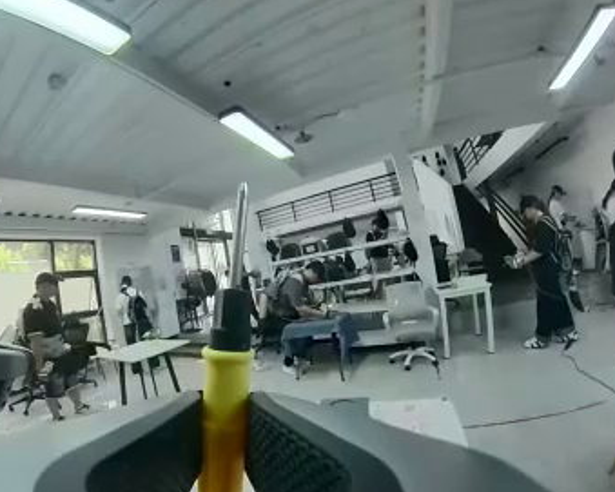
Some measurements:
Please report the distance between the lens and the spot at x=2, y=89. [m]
1.01 metres
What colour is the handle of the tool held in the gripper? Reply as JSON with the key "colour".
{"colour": "yellow"}
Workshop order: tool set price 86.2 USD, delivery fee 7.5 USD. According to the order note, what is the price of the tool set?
The tool set costs 86.2 USD.
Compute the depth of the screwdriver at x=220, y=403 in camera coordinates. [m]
0.09 metres
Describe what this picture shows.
A gripper holds up a tool in a bright, white-walled workshop where several people stand or work around tables and chairs.
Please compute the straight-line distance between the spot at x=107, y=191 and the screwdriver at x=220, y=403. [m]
3.78 metres
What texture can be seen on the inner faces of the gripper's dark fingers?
They have a fine, textured pattern of small repeated marks.
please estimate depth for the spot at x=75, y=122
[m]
1.71 metres
